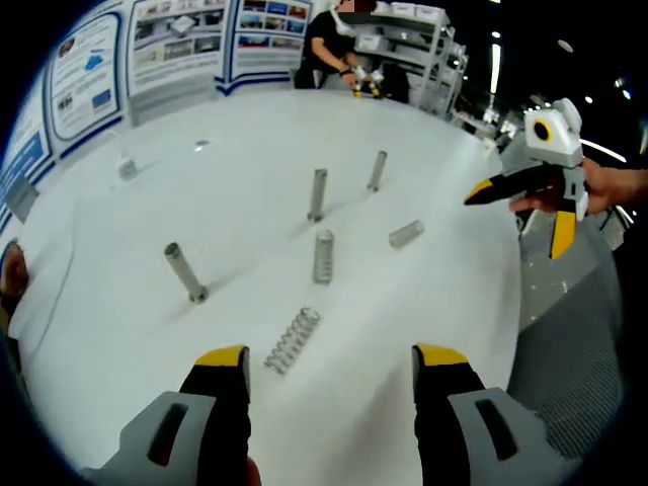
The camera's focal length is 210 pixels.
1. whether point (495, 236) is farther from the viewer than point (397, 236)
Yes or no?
Yes
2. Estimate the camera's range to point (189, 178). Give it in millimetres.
258 mm
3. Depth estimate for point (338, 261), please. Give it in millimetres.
197 mm
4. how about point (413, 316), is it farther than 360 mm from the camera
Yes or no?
No
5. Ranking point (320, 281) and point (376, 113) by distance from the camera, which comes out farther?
Point (376, 113)
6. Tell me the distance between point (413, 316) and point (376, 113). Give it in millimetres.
827 mm
